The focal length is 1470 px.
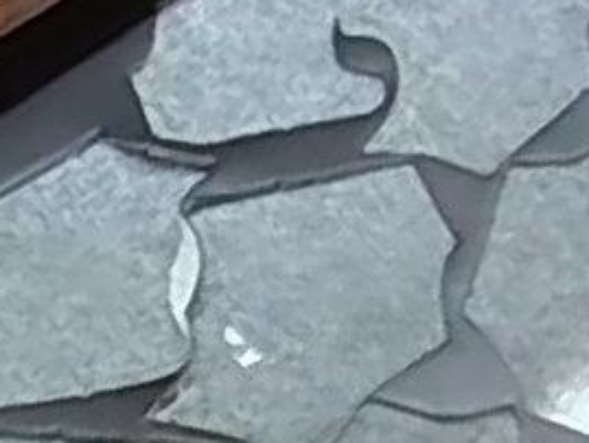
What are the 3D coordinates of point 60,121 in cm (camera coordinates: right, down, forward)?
(-9.4, -4.0, 58.5)

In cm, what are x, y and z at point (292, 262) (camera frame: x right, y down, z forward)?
(-0.1, 1.5, 55.0)

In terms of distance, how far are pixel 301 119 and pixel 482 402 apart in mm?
147

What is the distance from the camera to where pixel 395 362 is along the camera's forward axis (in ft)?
1.714

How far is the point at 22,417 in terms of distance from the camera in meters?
0.501

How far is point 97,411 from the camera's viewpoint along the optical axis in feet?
1.650

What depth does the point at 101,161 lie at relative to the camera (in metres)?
0.575

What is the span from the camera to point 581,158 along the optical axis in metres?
0.588

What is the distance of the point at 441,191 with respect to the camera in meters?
0.573

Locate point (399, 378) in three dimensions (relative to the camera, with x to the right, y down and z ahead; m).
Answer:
(0.036, 0.054, 0.519)

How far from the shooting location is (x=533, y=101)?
60.4 cm

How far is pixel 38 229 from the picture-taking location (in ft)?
1.822

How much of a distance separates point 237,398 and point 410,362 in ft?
0.206

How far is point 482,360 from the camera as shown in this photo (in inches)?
20.62
